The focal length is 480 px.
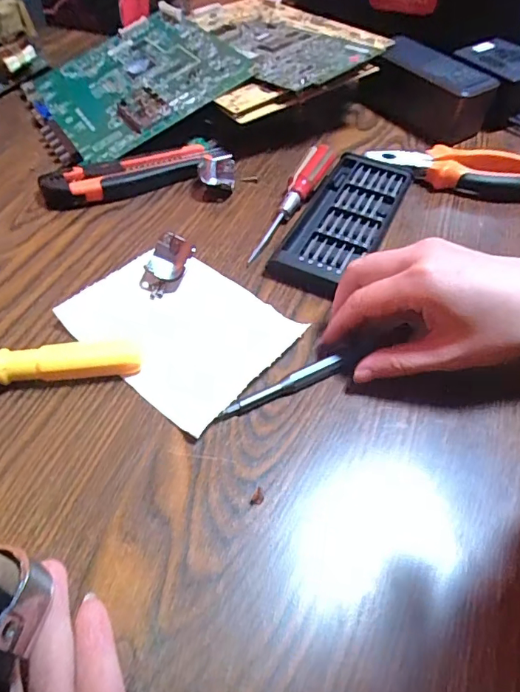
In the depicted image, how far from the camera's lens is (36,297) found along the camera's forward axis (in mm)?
321

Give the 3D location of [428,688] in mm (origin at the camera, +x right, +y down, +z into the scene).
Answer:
(70, 142, 197)

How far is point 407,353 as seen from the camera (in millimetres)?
268

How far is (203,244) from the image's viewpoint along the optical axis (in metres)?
0.364

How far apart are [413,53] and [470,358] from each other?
0.370m

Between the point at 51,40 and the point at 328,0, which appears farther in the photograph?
the point at 328,0

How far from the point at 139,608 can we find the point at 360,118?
0.487 metres

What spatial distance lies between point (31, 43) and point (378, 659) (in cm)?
60.5

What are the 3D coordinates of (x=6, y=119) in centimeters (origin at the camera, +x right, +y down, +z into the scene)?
(-25.0, -22.3, 46.5)

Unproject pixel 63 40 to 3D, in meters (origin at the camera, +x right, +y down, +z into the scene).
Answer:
(-0.240, -0.373, 0.578)

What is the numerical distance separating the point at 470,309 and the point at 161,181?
0.277 metres

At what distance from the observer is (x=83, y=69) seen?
493 mm

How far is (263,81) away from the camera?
433mm

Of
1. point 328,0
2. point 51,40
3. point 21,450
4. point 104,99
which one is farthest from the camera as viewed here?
point 328,0

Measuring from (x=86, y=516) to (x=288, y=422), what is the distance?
11.8 cm

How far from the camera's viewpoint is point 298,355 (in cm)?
30.4

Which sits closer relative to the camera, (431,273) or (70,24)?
(431,273)

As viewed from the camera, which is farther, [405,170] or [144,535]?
[405,170]

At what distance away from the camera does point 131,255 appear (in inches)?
13.61

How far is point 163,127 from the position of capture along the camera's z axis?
417mm

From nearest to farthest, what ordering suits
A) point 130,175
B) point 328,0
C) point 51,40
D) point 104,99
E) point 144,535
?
point 144,535, point 130,175, point 104,99, point 51,40, point 328,0

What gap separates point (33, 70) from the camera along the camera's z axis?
1.616 feet

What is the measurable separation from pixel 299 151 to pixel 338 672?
0.401 m
